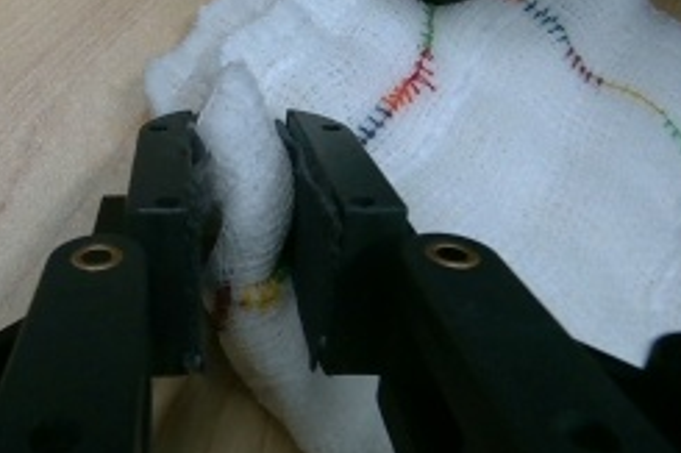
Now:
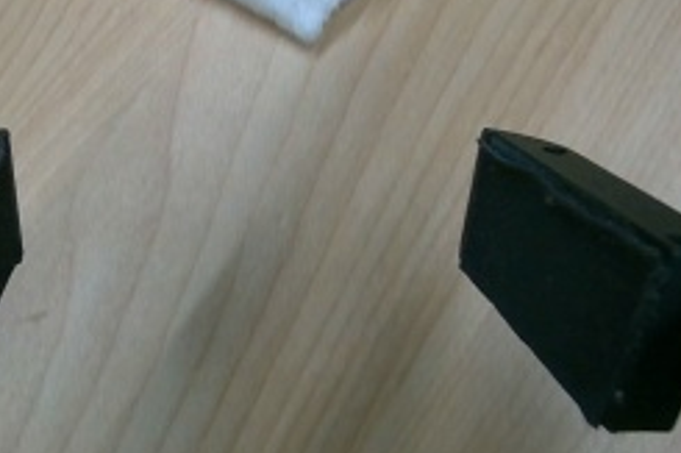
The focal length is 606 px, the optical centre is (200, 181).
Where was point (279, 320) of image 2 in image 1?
out of view
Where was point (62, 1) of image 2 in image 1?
out of view
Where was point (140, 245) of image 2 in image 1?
out of view
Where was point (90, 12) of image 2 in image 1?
out of view
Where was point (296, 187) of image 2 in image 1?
out of view
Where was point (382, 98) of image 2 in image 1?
out of view
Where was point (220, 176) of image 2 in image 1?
out of view
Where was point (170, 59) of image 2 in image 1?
out of view
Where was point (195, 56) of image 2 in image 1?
out of view
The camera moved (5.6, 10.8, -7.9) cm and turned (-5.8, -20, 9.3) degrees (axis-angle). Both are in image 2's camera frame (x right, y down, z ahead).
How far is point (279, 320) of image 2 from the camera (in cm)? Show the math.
In image 1: out of view, so can't triangulate
Depth ~ 13.0 cm
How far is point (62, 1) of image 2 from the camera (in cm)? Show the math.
In image 1: out of view, so can't triangulate
Depth ~ 17.0 cm
